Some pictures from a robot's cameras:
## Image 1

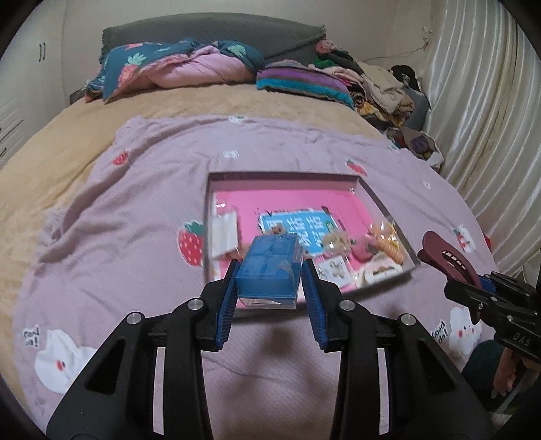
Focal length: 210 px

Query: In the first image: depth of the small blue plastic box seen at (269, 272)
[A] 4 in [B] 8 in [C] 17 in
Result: A
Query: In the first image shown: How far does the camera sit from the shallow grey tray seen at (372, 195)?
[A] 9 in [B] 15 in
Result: B
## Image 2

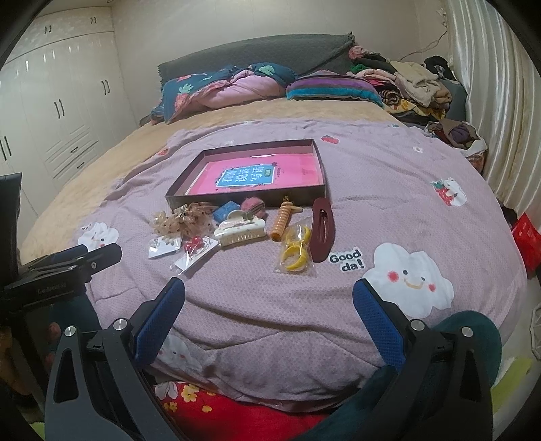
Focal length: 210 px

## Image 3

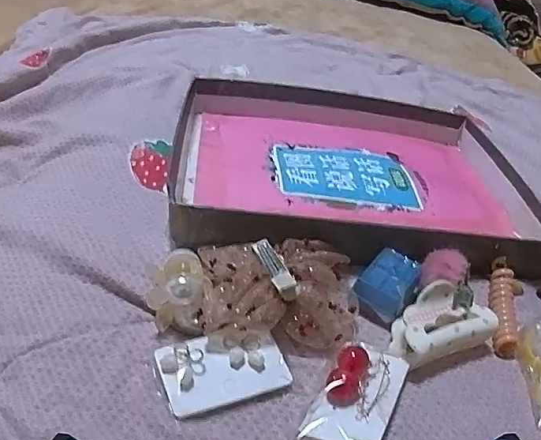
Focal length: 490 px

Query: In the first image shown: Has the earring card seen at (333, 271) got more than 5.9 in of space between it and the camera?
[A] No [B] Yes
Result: B
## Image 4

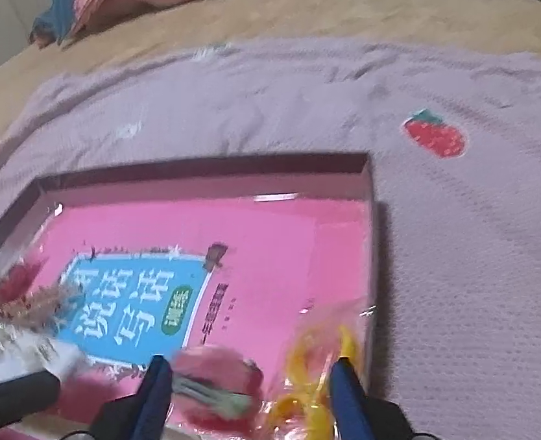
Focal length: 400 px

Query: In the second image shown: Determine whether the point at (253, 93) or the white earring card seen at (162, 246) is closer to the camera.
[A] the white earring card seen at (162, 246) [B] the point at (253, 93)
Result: A
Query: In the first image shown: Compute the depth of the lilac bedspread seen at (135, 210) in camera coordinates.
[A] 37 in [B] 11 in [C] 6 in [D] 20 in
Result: B
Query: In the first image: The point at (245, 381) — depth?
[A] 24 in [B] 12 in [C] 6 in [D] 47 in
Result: C
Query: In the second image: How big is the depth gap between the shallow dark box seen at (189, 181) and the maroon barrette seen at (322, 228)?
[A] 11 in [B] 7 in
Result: B
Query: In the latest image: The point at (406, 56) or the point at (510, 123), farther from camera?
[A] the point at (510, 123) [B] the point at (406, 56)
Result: B
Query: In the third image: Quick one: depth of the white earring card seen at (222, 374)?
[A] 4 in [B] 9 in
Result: B
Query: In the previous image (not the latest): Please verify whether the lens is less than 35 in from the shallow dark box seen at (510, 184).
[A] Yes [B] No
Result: A
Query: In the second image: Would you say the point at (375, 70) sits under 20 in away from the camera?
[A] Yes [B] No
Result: B
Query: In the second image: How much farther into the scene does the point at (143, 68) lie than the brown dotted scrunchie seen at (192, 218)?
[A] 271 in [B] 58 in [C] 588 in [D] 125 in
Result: B
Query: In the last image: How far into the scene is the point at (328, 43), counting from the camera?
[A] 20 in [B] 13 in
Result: A
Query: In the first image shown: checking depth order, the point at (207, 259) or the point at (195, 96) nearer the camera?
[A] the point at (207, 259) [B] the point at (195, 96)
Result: A
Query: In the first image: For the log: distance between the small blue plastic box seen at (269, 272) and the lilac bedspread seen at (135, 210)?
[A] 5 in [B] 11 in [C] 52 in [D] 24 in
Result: B
